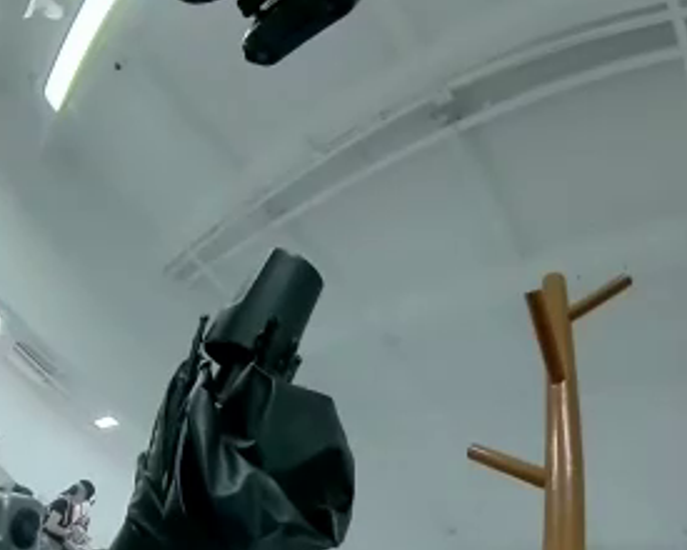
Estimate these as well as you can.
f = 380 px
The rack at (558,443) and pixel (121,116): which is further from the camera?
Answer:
pixel (121,116)
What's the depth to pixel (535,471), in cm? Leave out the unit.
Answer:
25.7
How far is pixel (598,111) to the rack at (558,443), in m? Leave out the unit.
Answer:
2.165
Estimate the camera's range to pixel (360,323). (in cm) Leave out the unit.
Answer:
335.4
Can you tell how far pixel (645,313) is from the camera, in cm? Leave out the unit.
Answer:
218.5
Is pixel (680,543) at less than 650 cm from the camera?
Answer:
yes
